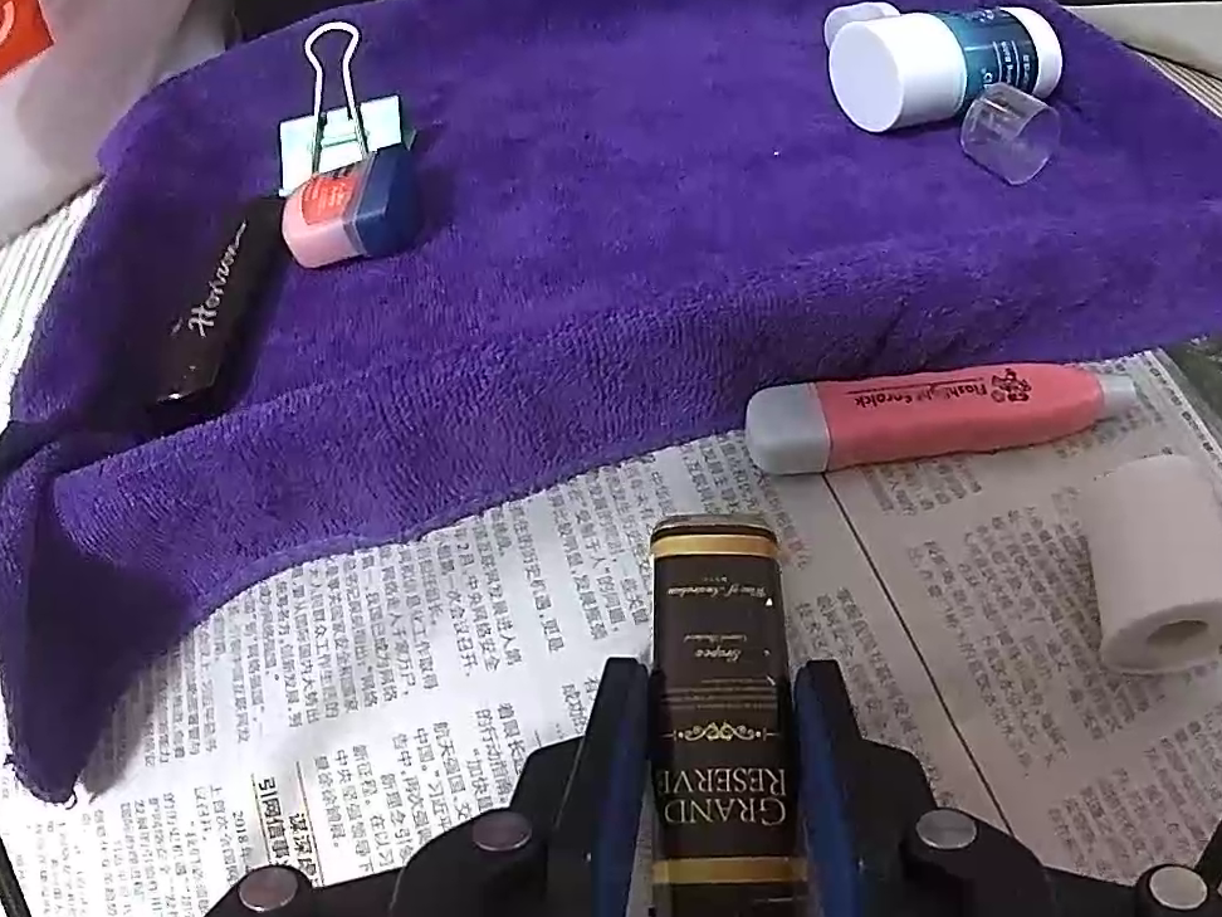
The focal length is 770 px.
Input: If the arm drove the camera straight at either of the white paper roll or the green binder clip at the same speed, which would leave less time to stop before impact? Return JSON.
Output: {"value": "the white paper roll"}
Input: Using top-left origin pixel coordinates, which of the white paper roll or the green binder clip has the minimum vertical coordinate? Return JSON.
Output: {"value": "the green binder clip"}
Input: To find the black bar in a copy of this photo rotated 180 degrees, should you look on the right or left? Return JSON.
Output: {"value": "right"}
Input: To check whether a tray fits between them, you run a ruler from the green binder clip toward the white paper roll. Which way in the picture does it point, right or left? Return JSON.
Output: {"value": "right"}
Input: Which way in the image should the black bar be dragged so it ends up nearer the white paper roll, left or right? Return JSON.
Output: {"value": "right"}
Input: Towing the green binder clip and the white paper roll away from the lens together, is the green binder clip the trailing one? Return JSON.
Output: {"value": "no"}
